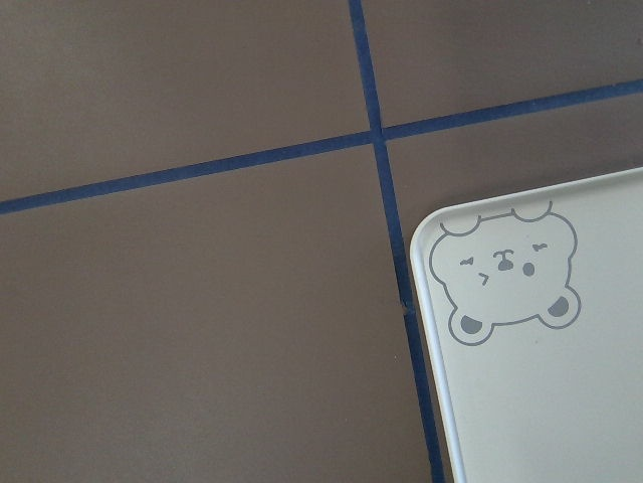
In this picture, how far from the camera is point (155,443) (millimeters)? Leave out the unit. 379
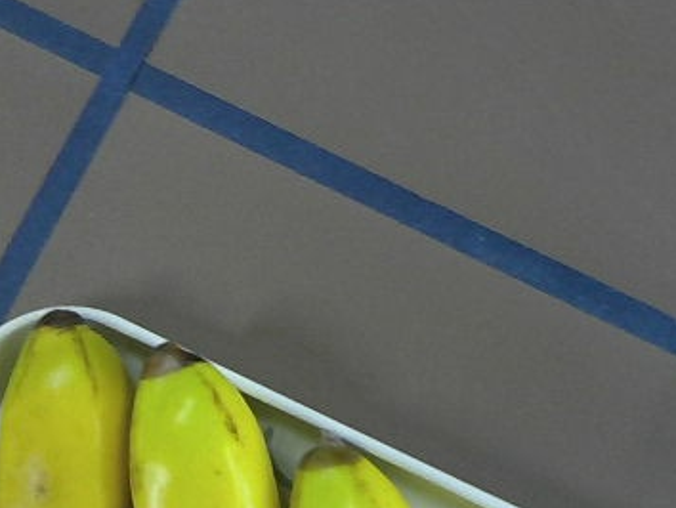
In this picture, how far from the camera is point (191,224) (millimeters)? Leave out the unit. 268
